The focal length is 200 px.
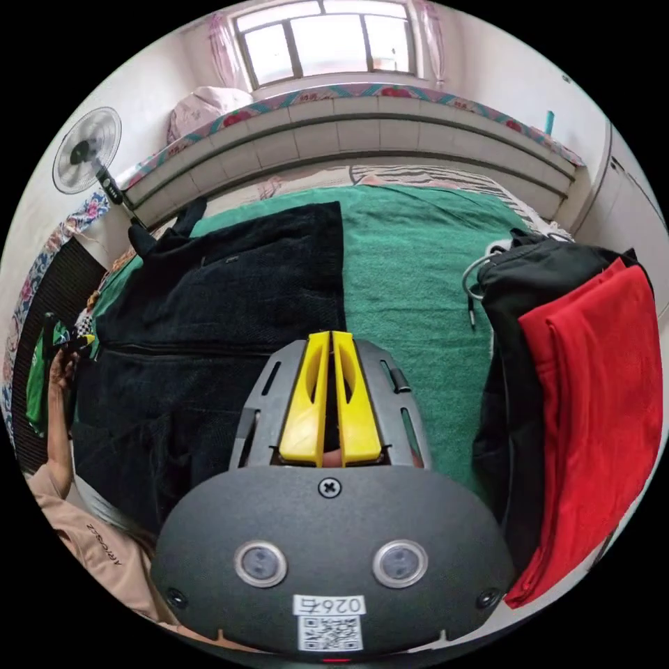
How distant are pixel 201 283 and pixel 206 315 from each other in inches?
4.16

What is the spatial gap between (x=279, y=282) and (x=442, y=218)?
1.444ft

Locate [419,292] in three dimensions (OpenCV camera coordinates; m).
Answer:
(0.146, -0.086, 0.331)

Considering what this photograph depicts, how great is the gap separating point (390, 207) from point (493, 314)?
0.403 metres

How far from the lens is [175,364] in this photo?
315 millimetres

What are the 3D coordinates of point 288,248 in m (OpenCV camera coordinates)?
(-0.102, -0.186, 0.368)

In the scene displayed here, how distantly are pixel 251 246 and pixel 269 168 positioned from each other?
121.2cm

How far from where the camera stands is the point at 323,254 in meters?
0.348

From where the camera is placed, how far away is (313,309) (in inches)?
11.94

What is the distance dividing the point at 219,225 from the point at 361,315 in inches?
23.17

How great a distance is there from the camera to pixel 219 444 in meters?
0.247

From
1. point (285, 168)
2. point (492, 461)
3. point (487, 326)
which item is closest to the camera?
point (492, 461)

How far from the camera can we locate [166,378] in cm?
30.7

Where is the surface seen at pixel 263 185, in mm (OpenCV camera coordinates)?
(-326, -673, 669)

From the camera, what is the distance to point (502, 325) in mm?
182

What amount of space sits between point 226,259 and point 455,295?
501mm

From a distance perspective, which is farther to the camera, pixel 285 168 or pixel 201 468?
pixel 285 168

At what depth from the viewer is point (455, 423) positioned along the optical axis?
24.0 cm

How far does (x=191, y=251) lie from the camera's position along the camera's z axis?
0.433 meters

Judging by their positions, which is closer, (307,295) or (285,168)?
(307,295)

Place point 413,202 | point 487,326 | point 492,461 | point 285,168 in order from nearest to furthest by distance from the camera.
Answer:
point 492,461 → point 487,326 → point 413,202 → point 285,168

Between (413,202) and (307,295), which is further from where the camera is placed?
(413,202)

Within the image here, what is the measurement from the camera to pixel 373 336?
305mm
